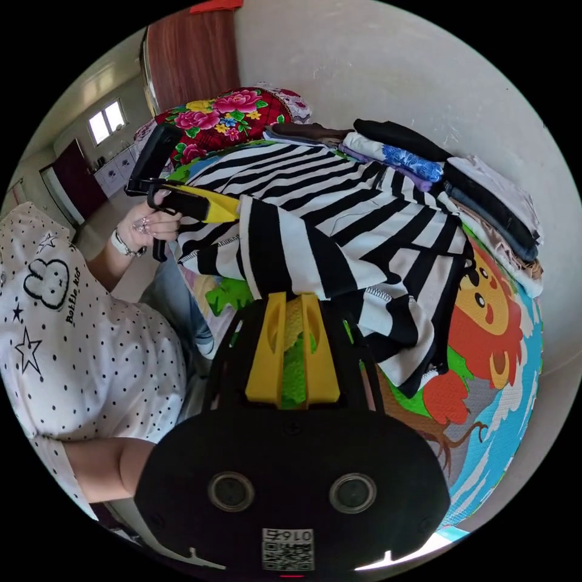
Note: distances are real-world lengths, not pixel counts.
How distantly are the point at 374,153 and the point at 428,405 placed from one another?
0.717 meters

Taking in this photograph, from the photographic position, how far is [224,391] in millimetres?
58

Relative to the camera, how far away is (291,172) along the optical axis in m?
0.440

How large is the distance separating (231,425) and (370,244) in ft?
1.019

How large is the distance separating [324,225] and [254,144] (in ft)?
2.507

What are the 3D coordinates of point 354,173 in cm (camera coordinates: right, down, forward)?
(19.8, -39.3, 44.9)

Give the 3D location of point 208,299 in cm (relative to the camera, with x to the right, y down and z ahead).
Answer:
(-13.3, 0.7, 25.1)

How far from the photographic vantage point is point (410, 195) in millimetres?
363

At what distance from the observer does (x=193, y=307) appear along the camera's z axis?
0.547 meters

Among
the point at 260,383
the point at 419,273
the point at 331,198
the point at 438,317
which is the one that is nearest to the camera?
the point at 260,383

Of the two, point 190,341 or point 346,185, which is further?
point 190,341

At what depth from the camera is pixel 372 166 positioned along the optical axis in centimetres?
44.1

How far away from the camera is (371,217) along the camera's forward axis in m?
0.318

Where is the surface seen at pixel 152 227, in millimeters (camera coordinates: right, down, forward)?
(-231, -112, 210)

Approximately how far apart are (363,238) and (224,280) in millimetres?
250

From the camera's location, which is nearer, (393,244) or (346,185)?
(393,244)

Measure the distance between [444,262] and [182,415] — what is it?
669mm

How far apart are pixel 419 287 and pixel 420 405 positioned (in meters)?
0.179

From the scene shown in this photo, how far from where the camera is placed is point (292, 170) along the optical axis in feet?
1.476

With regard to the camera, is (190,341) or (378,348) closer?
(378,348)

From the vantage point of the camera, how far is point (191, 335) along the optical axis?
53.4 cm

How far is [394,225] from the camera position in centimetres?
30.7

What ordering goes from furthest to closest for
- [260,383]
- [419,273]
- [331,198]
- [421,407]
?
[331,198]
[419,273]
[421,407]
[260,383]
